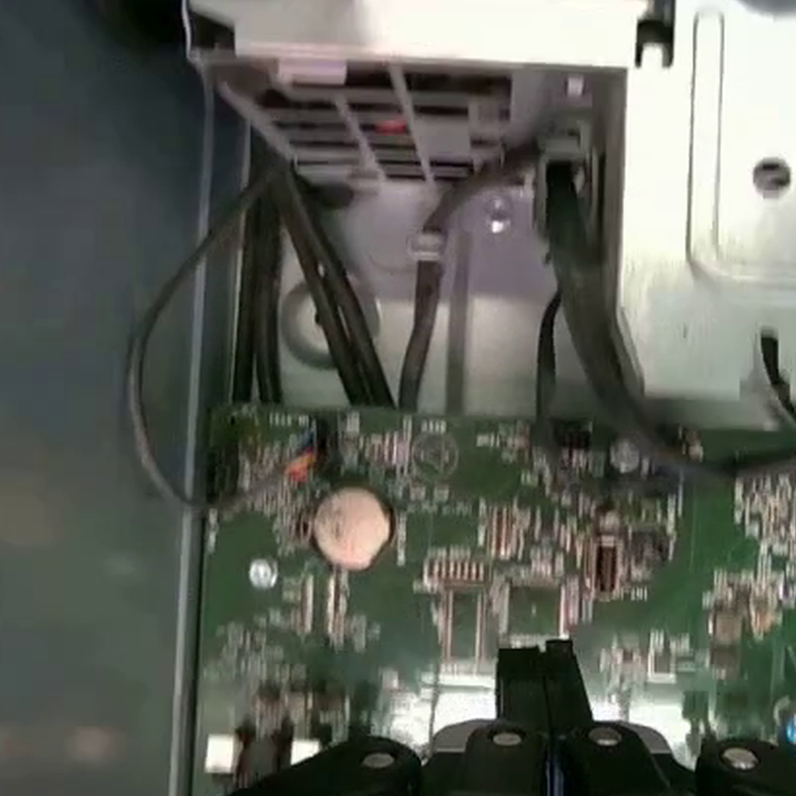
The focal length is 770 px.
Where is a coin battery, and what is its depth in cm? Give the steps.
Pixel: (348, 525)
Opposite edges: (327, 558), (375, 493)
Span in the image = sqrt((375 - 327)^2 + (558 - 493)^2) = 81 px
Actual span: about 2.1 cm
Distance from the camera = focal length * actual span / span in the image = 770 * 2.1 / 81 = 20.0 cm
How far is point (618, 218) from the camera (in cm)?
12.6
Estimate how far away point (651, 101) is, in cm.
12.5
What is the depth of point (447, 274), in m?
0.220
